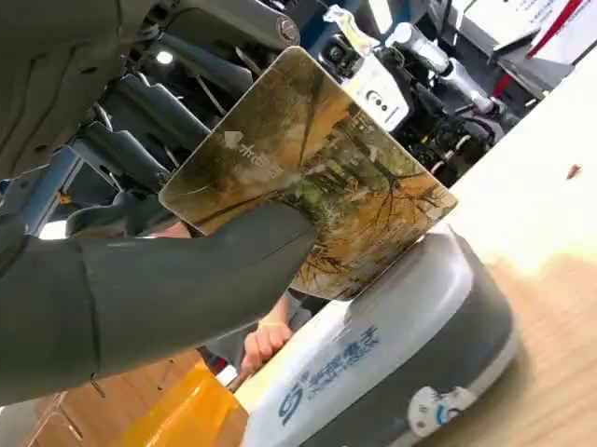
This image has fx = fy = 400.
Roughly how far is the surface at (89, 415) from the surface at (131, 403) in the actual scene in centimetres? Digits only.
3.1
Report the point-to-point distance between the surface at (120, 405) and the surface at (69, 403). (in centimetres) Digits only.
3.4
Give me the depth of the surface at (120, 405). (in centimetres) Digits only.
23.7
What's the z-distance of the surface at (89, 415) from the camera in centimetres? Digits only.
21.6
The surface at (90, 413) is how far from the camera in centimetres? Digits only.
21.7
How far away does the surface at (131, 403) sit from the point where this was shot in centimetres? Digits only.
24.4
